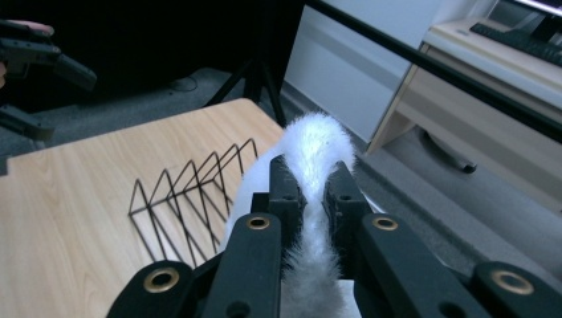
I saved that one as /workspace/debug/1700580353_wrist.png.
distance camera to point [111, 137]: 583 millimeters
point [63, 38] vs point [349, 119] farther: point [349, 119]
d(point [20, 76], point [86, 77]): 59 millimeters
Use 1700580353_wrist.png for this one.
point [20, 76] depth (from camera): 306 millimeters
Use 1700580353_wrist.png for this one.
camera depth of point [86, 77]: 332 millimeters
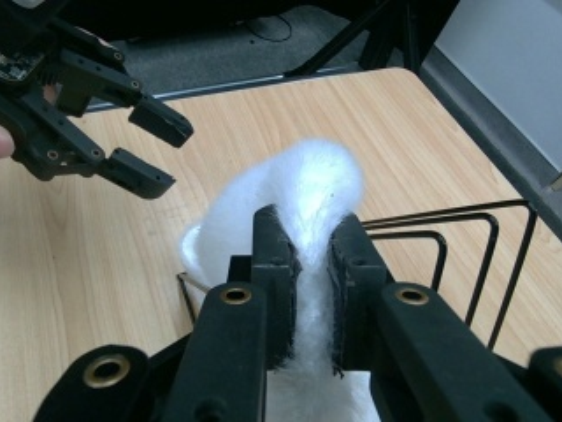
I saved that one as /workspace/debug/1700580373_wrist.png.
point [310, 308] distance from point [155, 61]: 1518 millimeters
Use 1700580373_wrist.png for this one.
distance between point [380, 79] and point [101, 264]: 412 millimeters
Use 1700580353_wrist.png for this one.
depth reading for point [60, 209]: 452 millimeters
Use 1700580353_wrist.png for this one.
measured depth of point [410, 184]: 1553 millimeters
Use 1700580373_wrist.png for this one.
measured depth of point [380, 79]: 516 millimeters
